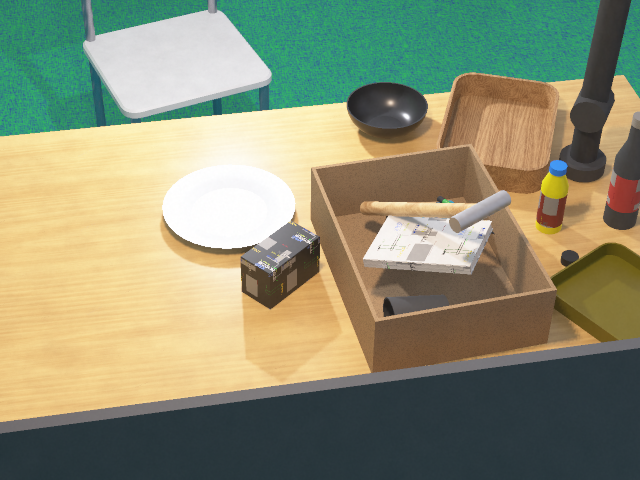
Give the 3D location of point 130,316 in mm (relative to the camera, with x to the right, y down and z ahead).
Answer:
(-317, 128, 2095)

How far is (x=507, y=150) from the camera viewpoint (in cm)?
245.5

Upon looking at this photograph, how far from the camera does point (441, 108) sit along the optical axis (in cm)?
256.6

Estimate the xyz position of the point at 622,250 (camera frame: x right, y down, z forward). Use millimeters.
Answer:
(533, 18, 2206)

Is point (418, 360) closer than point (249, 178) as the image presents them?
Yes

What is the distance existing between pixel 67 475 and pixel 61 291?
1.567ft

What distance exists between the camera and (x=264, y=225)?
2.27m

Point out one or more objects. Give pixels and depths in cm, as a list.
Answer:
- plate (228, 206): 231.2 cm
- bin (503, 127): 251.3 cm

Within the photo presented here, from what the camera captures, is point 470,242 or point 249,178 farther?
point 249,178

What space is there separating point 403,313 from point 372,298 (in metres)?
0.14

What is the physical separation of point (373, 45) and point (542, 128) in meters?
2.04

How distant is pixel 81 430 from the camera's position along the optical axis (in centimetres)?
168.2

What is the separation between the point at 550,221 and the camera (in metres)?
2.25

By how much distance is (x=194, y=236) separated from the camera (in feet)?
7.32

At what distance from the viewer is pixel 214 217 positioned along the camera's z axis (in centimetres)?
228.7

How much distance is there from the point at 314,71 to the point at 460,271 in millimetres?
2447

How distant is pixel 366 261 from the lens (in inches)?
81.43

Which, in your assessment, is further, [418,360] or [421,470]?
[418,360]
